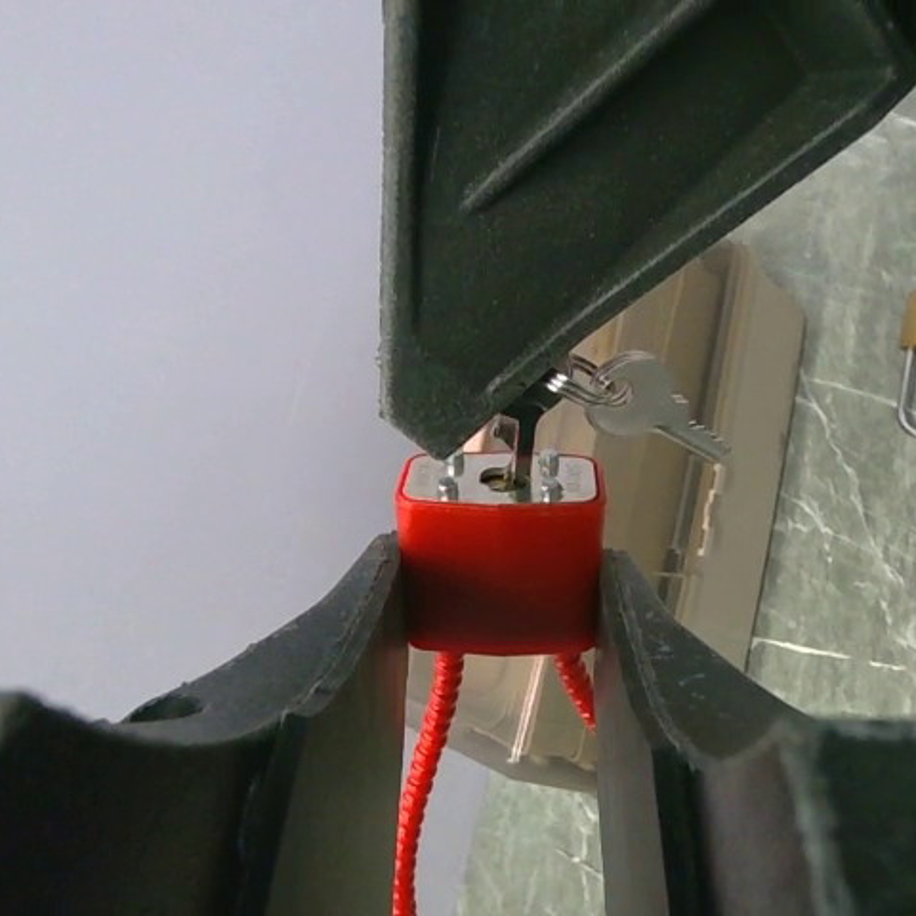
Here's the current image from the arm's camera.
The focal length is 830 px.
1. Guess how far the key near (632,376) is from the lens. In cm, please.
13.9
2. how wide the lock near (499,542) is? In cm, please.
3.2
